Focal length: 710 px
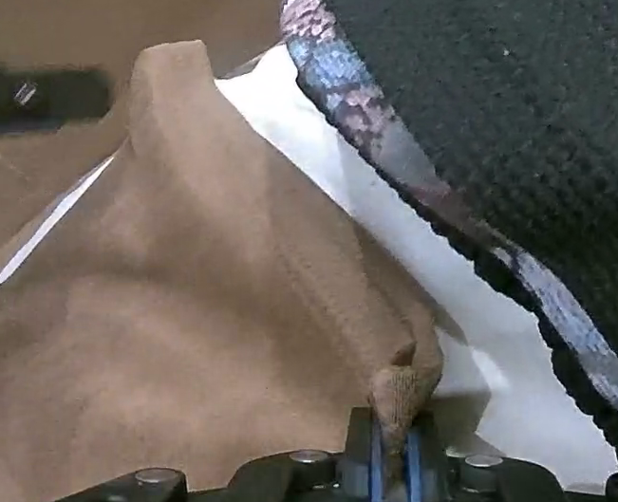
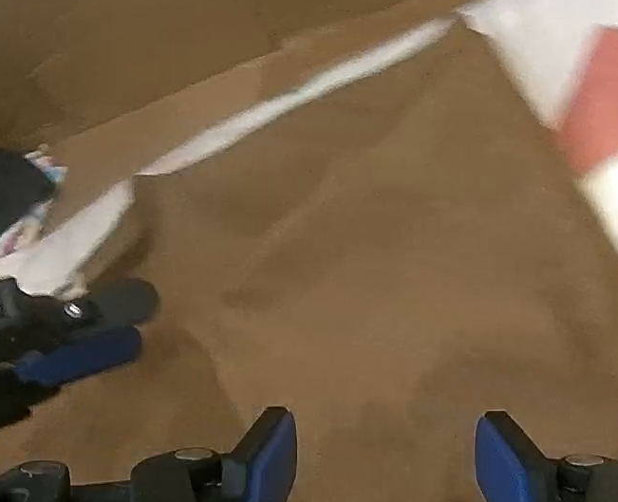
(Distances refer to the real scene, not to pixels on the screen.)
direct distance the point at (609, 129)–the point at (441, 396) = 11 centimetres
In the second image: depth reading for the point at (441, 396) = 22 centimetres
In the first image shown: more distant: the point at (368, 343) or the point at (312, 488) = the point at (368, 343)
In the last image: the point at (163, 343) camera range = 33 centimetres
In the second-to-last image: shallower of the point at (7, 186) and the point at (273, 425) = the point at (273, 425)
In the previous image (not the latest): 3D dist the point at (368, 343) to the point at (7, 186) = 27 centimetres
